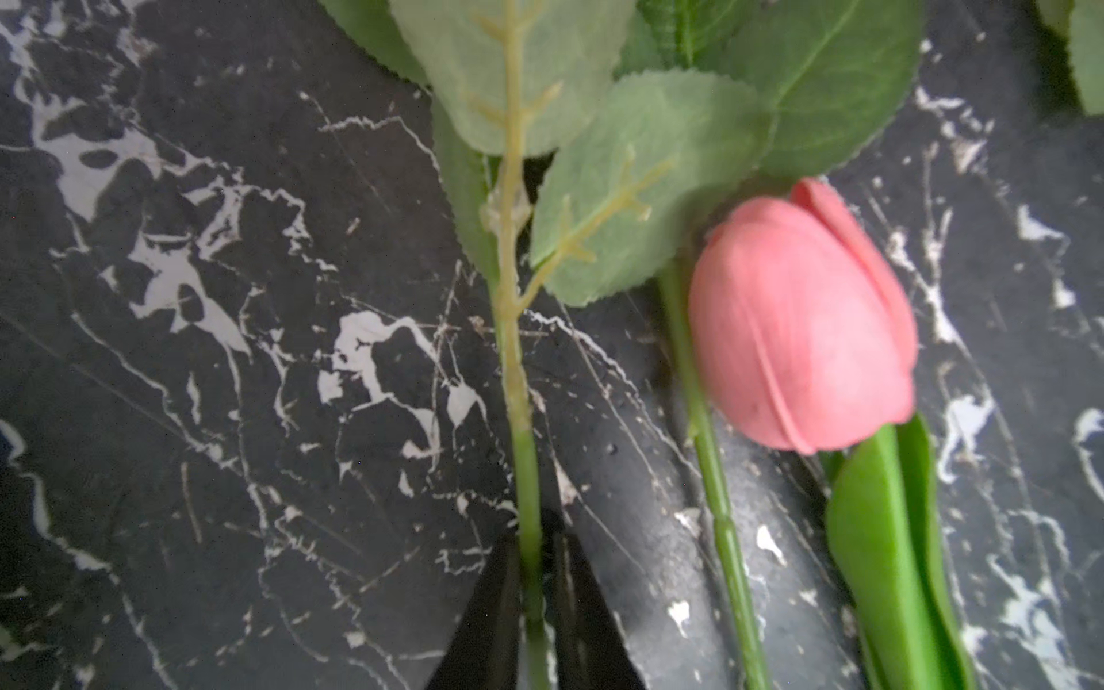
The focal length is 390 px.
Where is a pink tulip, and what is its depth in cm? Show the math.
Position in the image: (802, 324)
Edge pixels: (752, 199), (846, 446)
Size in the image = sqrt((846 - 752)**2 + (446 - 199)**2) = 264 px
True size ~ 4.5 cm
Depth = focal length * true size / size in the image = 390 * 4.5 / 264 = 6.6 cm
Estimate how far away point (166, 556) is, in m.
0.10
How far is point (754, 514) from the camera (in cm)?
9.5
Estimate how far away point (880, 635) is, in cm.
8.3
